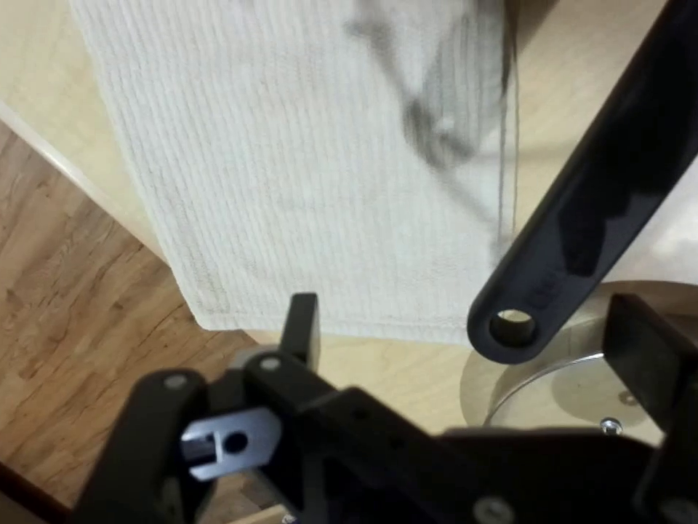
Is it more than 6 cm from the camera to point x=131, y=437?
yes
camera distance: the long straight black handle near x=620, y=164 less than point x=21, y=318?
yes
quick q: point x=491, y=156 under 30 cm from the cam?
yes
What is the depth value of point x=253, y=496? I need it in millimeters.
1833
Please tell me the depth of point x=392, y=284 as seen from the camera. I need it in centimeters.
30.8
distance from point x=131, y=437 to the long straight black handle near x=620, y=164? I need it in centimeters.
15.7
